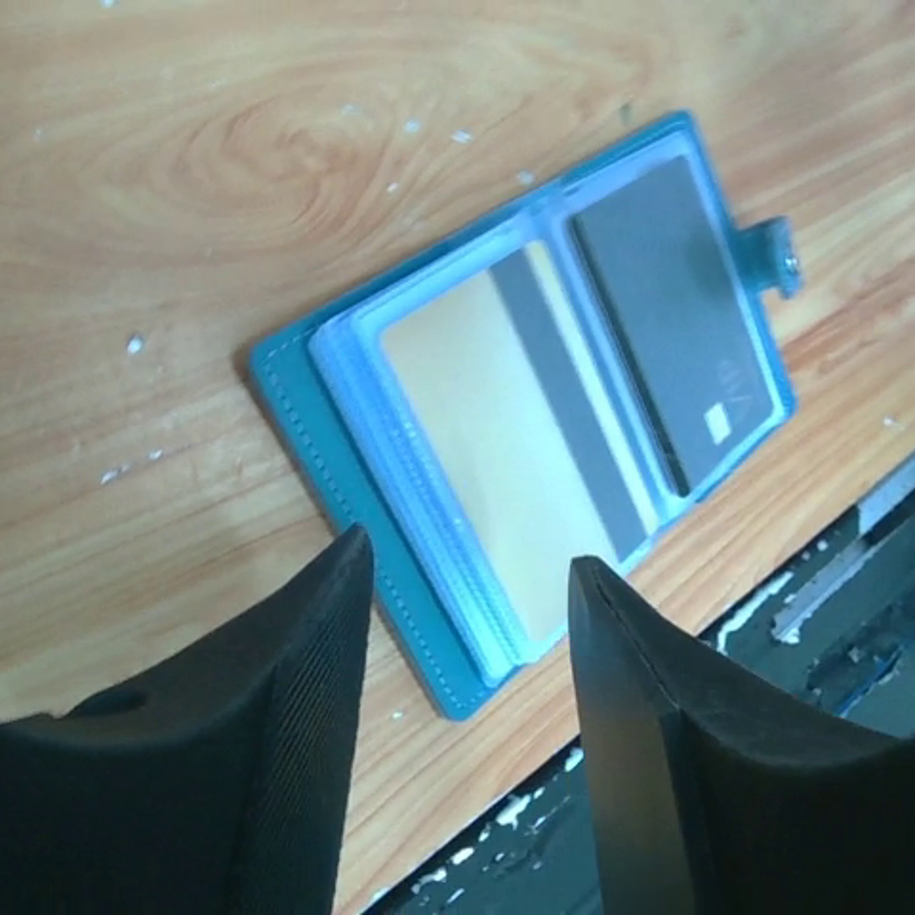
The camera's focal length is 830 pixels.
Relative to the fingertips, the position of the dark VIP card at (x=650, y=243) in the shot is higher.
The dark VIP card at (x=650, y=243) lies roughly 12.2 centimeters from the fingertips.
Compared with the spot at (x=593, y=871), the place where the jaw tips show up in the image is higher.
